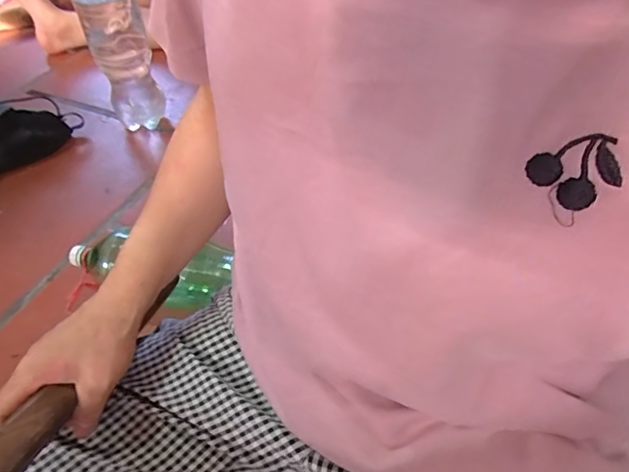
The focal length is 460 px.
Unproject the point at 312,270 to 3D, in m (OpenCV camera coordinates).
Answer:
(-0.001, 0.018, 0.236)

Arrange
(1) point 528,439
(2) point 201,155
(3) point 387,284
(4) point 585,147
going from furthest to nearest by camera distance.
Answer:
(2) point 201,155
(1) point 528,439
(3) point 387,284
(4) point 585,147

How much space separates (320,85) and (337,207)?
0.051 metres

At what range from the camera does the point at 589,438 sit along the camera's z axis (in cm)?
25.8

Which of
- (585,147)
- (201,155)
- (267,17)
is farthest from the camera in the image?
(201,155)

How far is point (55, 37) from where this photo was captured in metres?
1.249

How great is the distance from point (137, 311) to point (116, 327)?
0.020 m

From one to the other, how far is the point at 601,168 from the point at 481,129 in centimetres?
3.7

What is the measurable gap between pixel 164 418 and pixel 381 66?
0.327 m

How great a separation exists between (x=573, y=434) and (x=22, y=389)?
36.8 cm

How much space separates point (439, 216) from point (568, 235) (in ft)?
0.123

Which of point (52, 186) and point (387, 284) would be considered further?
point (52, 186)

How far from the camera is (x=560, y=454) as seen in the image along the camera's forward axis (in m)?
0.259

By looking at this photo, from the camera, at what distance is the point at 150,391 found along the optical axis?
0.376 m

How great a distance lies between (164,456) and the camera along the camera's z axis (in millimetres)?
366

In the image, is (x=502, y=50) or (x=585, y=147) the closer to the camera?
(x=585, y=147)

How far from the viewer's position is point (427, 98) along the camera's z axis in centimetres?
15.9

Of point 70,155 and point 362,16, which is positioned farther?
point 70,155

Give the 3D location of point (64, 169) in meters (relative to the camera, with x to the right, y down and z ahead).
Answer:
(-0.483, -0.128, 0.892)

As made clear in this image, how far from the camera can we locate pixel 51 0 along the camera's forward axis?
1.293 meters

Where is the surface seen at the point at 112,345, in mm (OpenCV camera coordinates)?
(-154, 84, 348)

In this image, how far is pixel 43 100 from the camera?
3.083 ft

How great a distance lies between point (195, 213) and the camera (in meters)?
0.399
